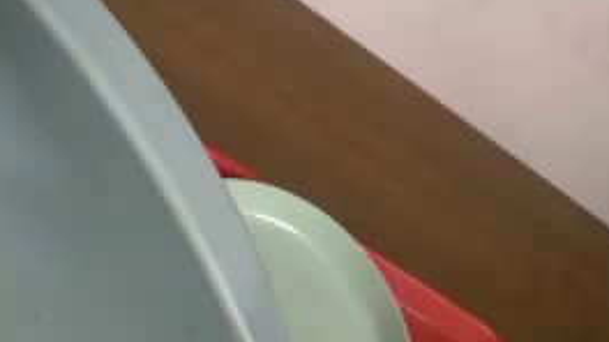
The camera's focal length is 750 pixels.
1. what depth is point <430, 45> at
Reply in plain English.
Point <430, 45> has a depth from the camera of 0.620 metres.
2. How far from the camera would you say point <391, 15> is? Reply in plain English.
Looking through the camera, point <391, 15> is about 0.604 metres away.
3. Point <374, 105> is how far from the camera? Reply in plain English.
Point <374, 105> sits 0.598 metres from the camera.
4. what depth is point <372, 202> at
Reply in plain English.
The estimated depth of point <372, 202> from the camera is 0.533 metres.
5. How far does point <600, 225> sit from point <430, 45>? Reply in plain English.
The actual distance between point <430, 45> and point <600, 225> is close to 0.259 metres.
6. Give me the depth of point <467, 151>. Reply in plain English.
Relative to the camera, point <467, 151> sits at a depth of 0.644 metres.
